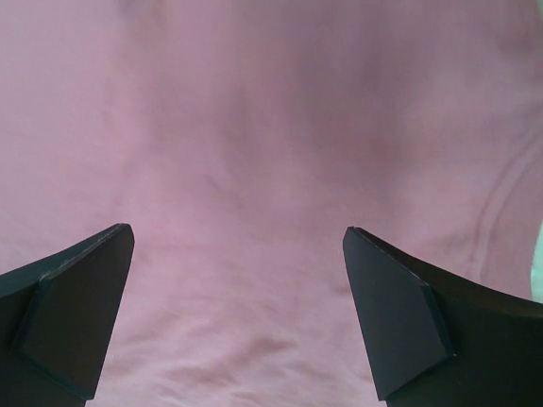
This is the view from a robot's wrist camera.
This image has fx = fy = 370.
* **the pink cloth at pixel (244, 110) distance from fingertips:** 4.1 inches
